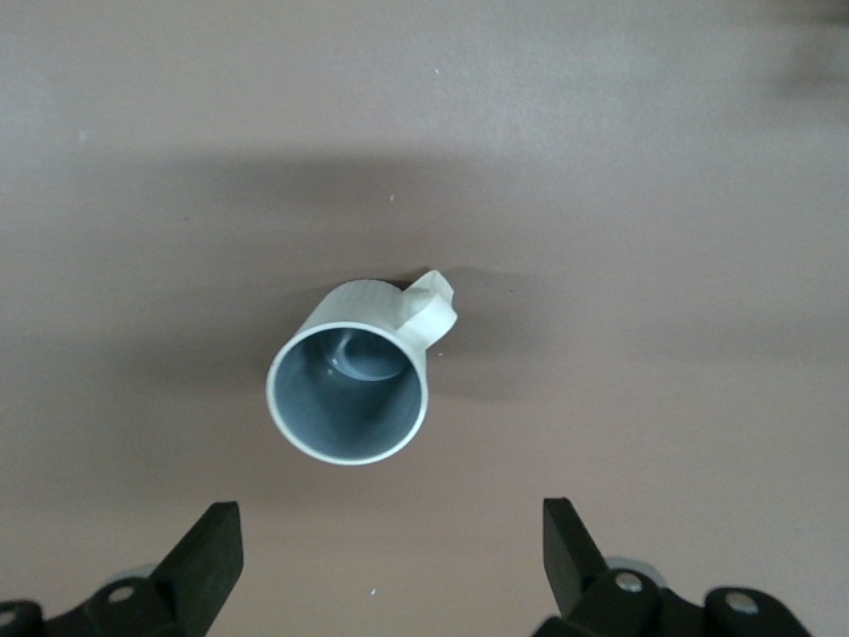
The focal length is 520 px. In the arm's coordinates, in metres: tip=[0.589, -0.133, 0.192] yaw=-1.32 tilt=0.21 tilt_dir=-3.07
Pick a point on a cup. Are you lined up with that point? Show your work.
Cup: pixel (346, 388)
Where the gripper would land: (411, 374)
Offset right in the image ≈ -0.050 m
Offset up in the image ≈ -0.046 m
Image right, in the arm's axes = (cos(yaw), sin(yaw)) = (cos(-1.32), sin(-1.32)) = (0.248, -0.969)
Image up, in the arm's axes = (-sin(yaw), cos(yaw)) = (0.969, 0.248)
Move = offset right * image right + offset up * image up = -0.050 * (0.248, -0.969) + (-0.046) * (0.969, 0.248) = (-0.057, 0.037) m
Target = tip + move = (0.589, -0.133) + (-0.057, 0.037) = (0.532, -0.096) m
Distance to move = sqrt((-0.057)^2 + 0.037^2) = 0.068 m
Lined up (within 0.02 m)? 0.068 >= 0.02, so no
